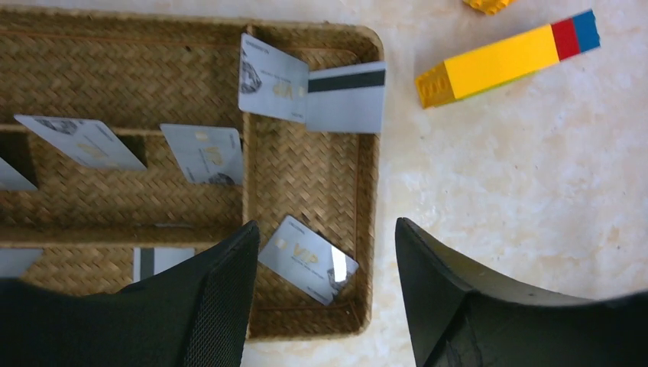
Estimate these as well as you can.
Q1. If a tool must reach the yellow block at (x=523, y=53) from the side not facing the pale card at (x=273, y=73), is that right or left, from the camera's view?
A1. right

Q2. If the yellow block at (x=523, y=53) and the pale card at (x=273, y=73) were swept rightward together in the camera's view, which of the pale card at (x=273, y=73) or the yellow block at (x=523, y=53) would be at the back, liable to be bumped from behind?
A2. the pale card

